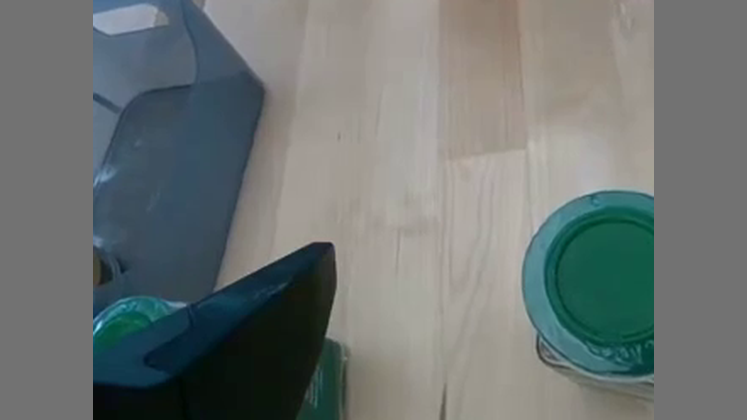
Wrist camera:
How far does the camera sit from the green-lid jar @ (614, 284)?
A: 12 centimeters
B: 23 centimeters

A

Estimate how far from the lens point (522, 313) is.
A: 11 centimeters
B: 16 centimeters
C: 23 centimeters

C

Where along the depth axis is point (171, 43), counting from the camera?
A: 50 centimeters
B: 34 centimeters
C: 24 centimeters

B

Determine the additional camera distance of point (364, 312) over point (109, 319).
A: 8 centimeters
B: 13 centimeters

A

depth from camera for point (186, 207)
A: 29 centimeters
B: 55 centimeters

A

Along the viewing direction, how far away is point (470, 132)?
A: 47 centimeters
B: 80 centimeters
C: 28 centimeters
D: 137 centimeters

C

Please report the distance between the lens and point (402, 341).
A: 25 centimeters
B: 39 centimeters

A

